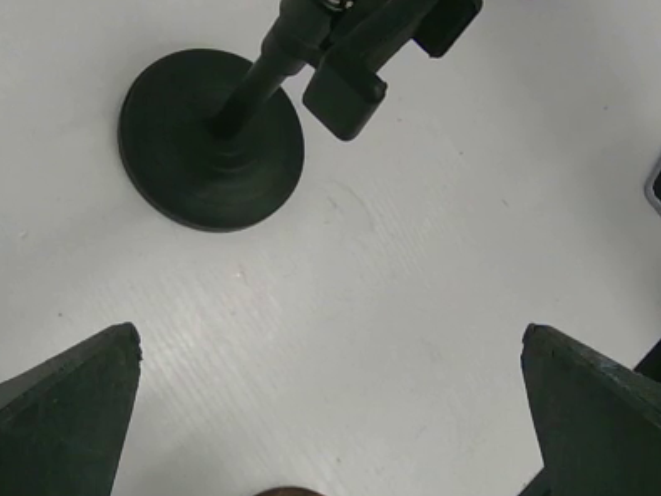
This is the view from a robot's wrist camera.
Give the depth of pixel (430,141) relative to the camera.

approx. 0.472 metres

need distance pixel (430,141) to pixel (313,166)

approx. 0.097 metres

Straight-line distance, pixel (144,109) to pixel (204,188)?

approx. 0.055 metres

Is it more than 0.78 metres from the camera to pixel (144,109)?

no

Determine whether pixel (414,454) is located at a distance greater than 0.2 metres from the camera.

yes

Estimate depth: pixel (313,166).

approx. 0.427 metres

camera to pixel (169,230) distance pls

approx. 0.378 metres

